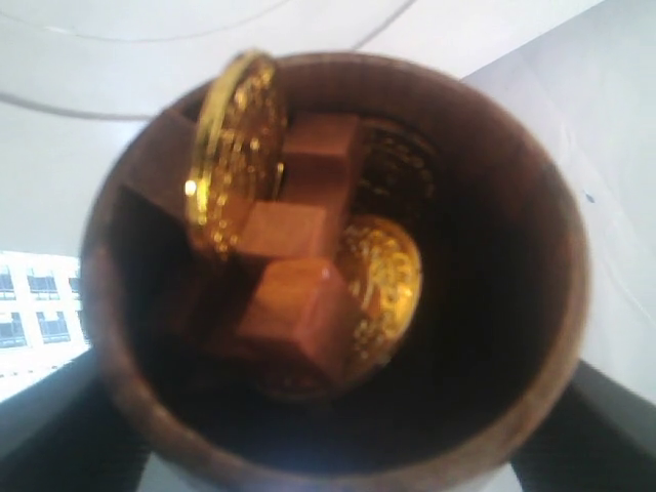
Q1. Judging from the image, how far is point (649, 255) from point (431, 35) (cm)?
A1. Looks like 29.5 cm.

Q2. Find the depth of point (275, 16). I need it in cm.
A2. 32.3 cm from the camera.

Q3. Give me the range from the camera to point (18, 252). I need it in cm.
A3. 46.6 cm from the camera.

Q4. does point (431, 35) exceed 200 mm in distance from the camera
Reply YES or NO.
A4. YES

